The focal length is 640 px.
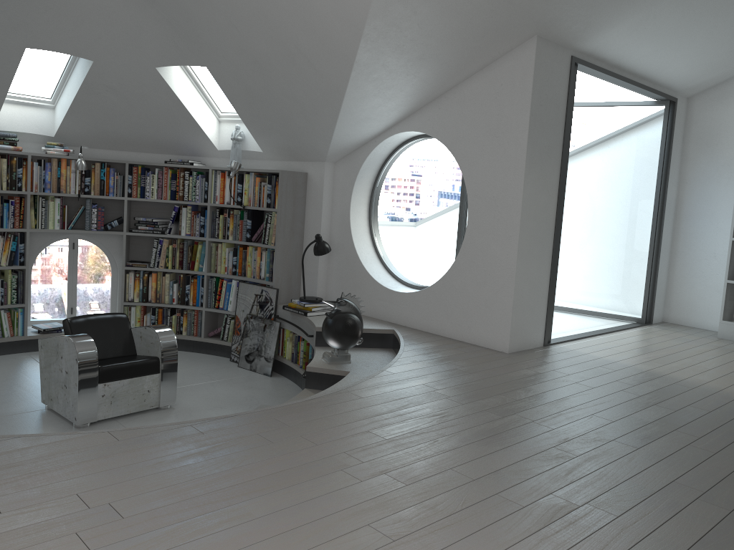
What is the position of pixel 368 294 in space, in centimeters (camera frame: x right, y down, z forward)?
(1, 38, 616)

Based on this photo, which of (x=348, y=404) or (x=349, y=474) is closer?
(x=349, y=474)

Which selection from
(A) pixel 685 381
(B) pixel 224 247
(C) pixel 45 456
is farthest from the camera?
(B) pixel 224 247

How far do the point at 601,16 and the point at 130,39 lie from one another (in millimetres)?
3980

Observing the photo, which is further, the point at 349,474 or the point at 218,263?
the point at 218,263

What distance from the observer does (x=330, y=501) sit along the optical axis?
2.38m

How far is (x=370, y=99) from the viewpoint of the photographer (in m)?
5.26

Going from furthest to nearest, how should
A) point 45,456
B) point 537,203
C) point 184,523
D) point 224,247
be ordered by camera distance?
point 224,247, point 537,203, point 45,456, point 184,523

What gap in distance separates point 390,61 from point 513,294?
2.02 meters

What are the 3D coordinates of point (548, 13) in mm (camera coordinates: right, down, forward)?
(1296, -1728, 4532)

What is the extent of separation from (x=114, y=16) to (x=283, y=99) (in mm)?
1588

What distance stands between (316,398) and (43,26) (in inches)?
160

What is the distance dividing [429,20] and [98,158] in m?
4.12

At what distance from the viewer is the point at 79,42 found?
564cm

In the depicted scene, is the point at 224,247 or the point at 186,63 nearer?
the point at 186,63

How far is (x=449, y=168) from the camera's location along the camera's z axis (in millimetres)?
35310

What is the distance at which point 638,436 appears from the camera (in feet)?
10.9

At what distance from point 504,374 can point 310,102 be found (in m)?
2.78

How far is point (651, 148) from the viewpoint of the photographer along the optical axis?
26656mm

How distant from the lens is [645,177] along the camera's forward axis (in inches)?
1054

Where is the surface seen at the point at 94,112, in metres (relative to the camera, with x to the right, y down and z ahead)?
(-2.78, -1.47, 6.50)

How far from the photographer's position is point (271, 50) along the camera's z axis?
5.00 meters

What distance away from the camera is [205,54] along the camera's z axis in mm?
5578
